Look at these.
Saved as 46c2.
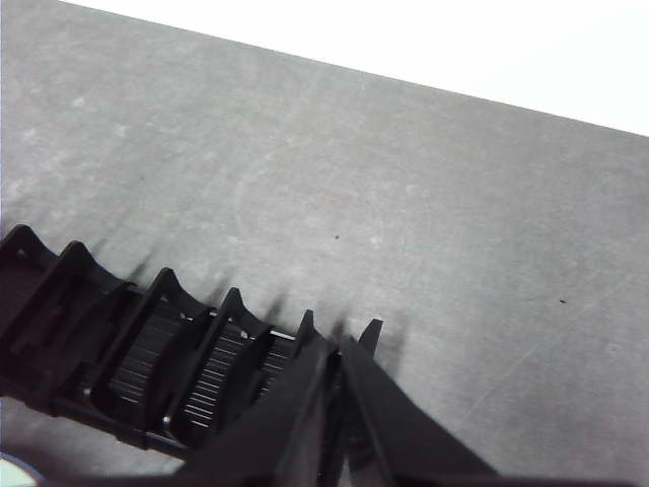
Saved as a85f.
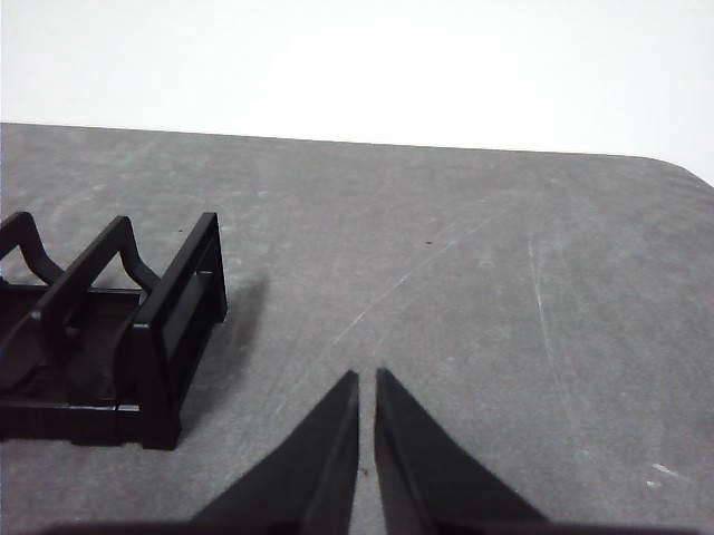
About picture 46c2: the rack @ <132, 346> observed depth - 35.0 cm
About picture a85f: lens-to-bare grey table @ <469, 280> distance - 41.1 cm
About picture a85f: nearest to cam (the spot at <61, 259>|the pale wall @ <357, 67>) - The spot at <61, 259>
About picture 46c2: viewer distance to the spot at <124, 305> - 38.9 cm
